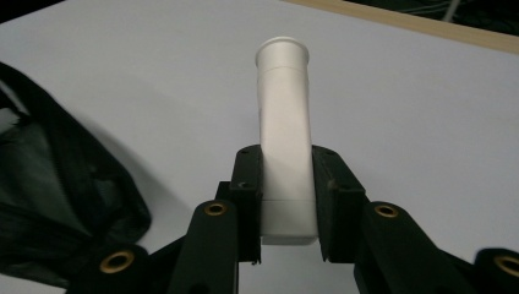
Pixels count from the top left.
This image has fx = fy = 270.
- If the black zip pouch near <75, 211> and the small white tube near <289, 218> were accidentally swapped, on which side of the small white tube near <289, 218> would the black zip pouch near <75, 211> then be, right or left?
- right
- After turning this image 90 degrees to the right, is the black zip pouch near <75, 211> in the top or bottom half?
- top
